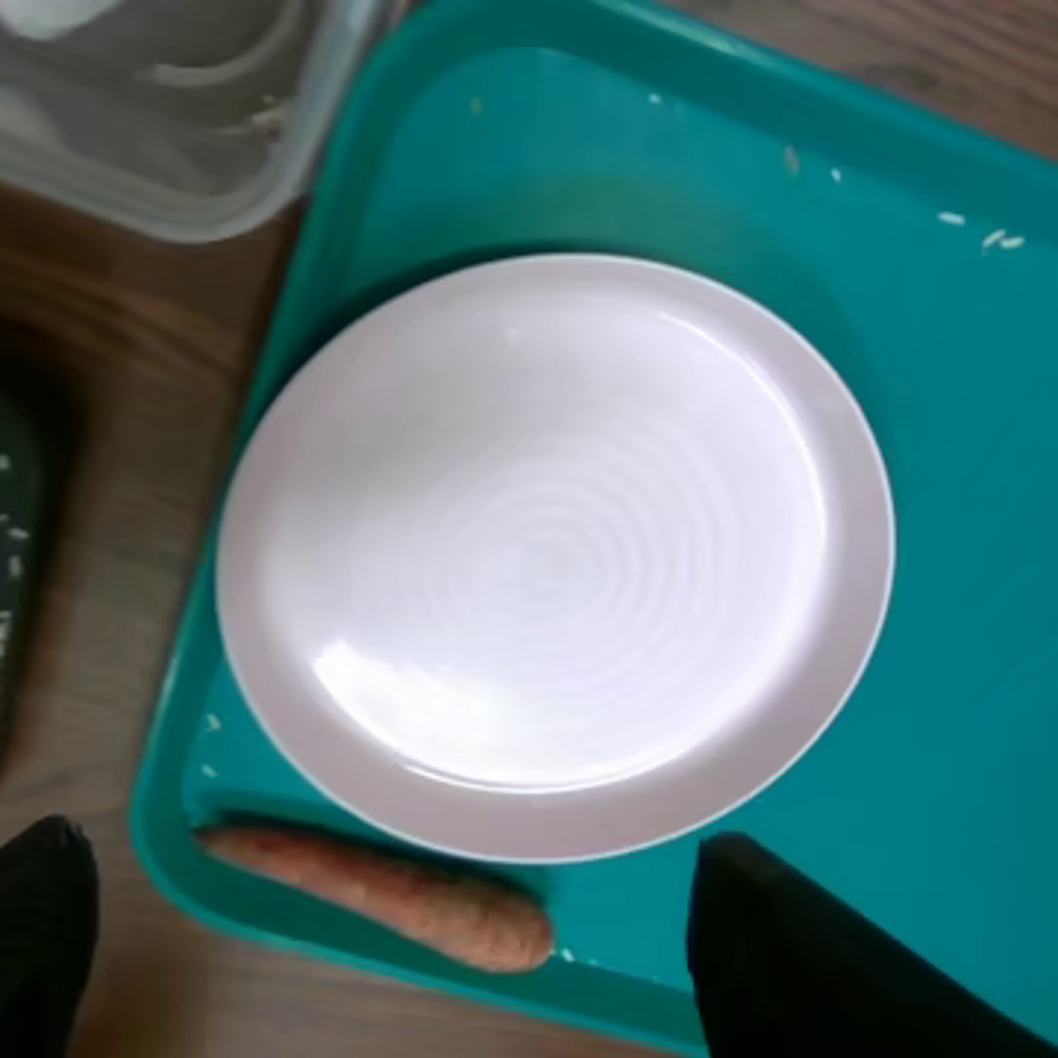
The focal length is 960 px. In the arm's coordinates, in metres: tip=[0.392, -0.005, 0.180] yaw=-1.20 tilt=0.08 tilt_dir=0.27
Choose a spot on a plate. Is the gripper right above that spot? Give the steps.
Plate: at (559, 533)
Where the gripper would land: (389, 420)
Gap right in the picture ≈ 0.048 m
Gap up in the picture ≈ -0.034 m
Picture right, in the arm's axes = (cos(yaw), sin(yaw)) = (cos(-1.20), sin(-1.20)) = (0.362, -0.932)
Picture up, in the arm's axes = (-sin(yaw), cos(yaw)) = (0.932, 0.362)
Move = gap right × picture right + gap up × picture up = 0.048 × (0.362, -0.932) + (-0.034) × (0.932, 0.362) = (-0.014, -0.057) m
Target = tip + move = (0.392, -0.005) + (-0.014, -0.057) = (0.378, -0.062) m
Length of the move = √((-0.014)² + (-0.057)²) = 0.059 m
Lined up (within 0.02 m)? 0.059 ≥ 0.02, so no
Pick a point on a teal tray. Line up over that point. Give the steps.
Teal tray: at (1056, 803)
Where the gripper would land: (389, 420)
Gap right in the picture ≈ 0.223 m
Gap up in the picture ≈ -0.132 m
Picture right, in the arm's axes = (cos(yaw), sin(yaw)) = (cos(-1.20), sin(-1.20)) = (0.362, -0.932)
Picture up, in the arm's axes = (-sin(yaw), cos(yaw)) = (0.932, 0.362)
Move = gap right × picture right + gap up × picture up = 0.223 × (0.362, -0.932) + (-0.132) × (0.932, 0.362) = (-0.042, -0.256) m
Target = tip + move = (0.392, -0.005) + (-0.042, -0.256) = (0.350, -0.261) m
Length of the move = √((-0.042)² + (-0.256)²) = 0.259 m
Lined up to begin with (within 0.02 m)? 0.259 ≥ 0.02, so no
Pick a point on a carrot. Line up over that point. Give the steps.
Carrot: at (456, 912)
Where the gripper would land: (389, 420)
Gap right in the picture ≈ 0.023 m
Gap up in the picture ≈ -0.164 m
Picture right, in the arm's axes = (cos(yaw), sin(yaw)) = (cos(-1.20), sin(-1.20)) = (0.362, -0.932)
Picture up, in the arm's axes = (-sin(yaw), cos(yaw)) = (0.932, 0.362)
Move = gap right × picture right + gap up × picture up = 0.023 × (0.362, -0.932) + (-0.164) × (0.932, 0.362) = (-0.145, -0.081) m
Target = tip + move = (0.392, -0.005) + (-0.145, -0.081) = (0.247, -0.086) m
Length of the move = √((-0.145)² + (-0.081)²) = 0.166 m
Lined up to begin with (within 0.02 m)? 0.166 ≥ 0.02, so no
